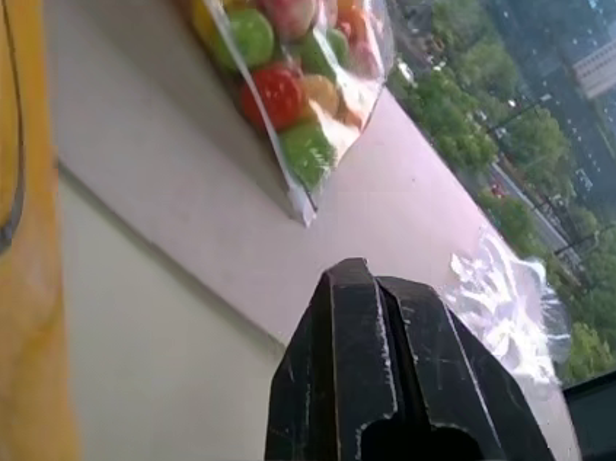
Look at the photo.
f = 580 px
- how far is it the spot at x=293, y=34 to the spot at x=223, y=169
Answer in cm.
= 8.4
- Let me check the distance from the spot at x=280, y=233 to the spot at x=294, y=346. Answer in cm.
= 18.8
- Estimate the true distance between the spot at x=289, y=16 and the spot at x=217, y=167. Answer in cm.
= 9.0
- Nearer to camera: the spot at x=223, y=169, or the spot at x=294, y=346?
= spot at x=294, y=346
- Checking: how far is the spot at x=289, y=16 from my camera right now in cm?
= 28.6
- In this picture, how far from the camera is the spot at x=293, y=34 in cm?
= 28.9
- Work out which of the spot at x=302, y=354 and the spot at x=217, y=167 is closer to the camera.
= spot at x=302, y=354
- Camera distance of the spot at x=280, y=233 in cm?
= 26.6
